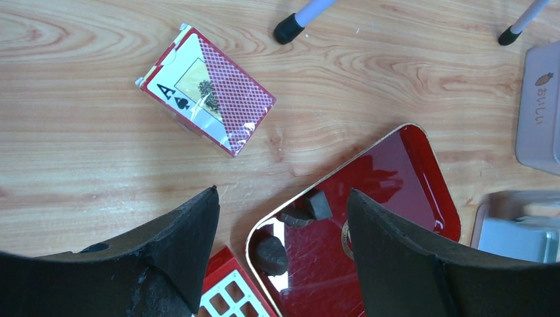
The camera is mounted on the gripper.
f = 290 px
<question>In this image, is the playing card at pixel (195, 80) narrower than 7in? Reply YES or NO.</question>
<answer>YES.</answer>
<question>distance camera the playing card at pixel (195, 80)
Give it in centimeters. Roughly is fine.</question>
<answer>About 23cm.</answer>
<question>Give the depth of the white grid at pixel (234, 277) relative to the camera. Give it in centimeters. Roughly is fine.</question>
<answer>About 22cm.</answer>
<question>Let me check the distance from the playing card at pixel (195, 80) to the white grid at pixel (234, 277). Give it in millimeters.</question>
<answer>About 158mm.</answer>
